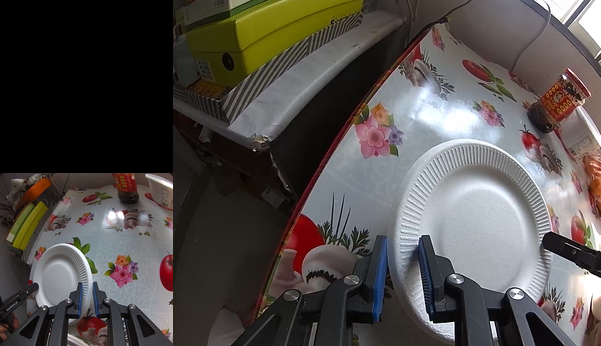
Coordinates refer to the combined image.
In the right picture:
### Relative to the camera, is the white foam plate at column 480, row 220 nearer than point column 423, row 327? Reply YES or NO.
NO

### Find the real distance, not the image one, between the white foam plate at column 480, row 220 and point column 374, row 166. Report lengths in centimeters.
~10.0 cm

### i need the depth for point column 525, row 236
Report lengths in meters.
~0.151 m

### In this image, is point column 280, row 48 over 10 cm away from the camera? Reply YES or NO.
YES

